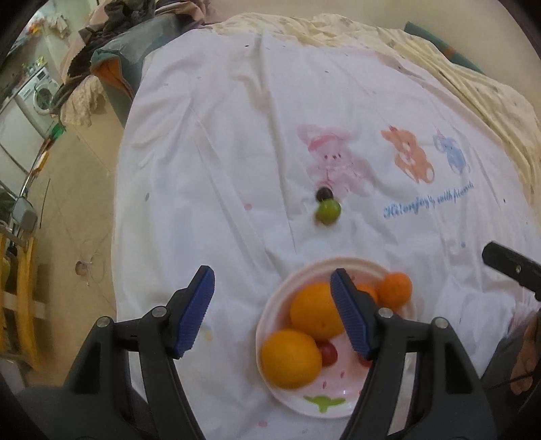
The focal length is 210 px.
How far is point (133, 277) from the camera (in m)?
0.206
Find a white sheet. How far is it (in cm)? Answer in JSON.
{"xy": [233, 121], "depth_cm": 32.8}
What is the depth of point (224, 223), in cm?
24.9
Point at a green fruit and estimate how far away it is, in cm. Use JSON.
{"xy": [329, 210], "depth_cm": 25.9}
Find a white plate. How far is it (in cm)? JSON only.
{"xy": [338, 384], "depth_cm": 17.7}
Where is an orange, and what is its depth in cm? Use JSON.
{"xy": [290, 353], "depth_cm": 14.6}
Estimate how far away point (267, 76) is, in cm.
34.7
